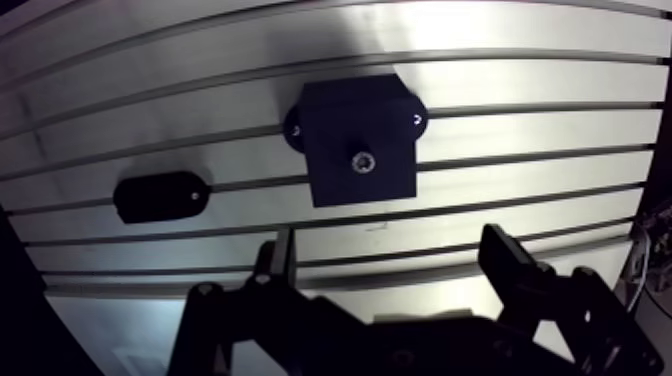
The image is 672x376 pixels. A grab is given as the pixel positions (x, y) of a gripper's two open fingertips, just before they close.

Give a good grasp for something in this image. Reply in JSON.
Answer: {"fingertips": [[296, 150], [420, 136]]}

